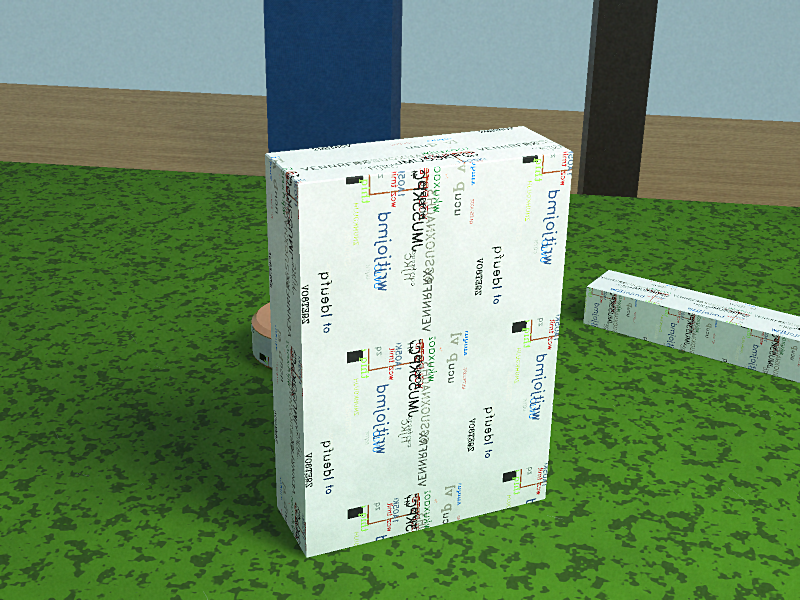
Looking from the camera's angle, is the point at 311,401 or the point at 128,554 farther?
the point at 128,554

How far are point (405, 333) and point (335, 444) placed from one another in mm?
77

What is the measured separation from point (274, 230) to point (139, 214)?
631mm

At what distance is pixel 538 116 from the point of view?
206.54 inches

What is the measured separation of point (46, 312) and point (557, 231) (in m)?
0.527

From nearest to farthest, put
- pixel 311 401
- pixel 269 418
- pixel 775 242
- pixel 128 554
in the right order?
1. pixel 311 401
2. pixel 128 554
3. pixel 269 418
4. pixel 775 242

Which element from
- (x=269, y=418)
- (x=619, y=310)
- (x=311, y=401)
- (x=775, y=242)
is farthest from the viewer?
(x=775, y=242)

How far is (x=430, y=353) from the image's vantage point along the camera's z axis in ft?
2.155

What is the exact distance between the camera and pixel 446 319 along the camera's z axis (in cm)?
65.2

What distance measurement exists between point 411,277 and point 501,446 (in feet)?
0.462

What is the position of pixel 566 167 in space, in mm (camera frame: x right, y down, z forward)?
(95, -76, 645)

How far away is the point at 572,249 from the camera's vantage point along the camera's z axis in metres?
1.152

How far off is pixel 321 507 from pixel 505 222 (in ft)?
0.658

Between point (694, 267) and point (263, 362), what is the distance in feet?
1.514

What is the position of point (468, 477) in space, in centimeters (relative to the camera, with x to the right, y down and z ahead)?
(4.3, 11.1, 70.5)

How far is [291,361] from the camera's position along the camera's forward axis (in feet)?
2.112

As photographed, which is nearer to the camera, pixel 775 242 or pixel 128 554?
pixel 128 554

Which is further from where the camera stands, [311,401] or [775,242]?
[775,242]

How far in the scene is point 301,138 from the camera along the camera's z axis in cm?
344.7

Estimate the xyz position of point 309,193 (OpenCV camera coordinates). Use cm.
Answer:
(-4.7, -5.6, 58.6)

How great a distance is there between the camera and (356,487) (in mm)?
673

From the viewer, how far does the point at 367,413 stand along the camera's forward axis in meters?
0.655

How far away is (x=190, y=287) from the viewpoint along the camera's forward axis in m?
1.048
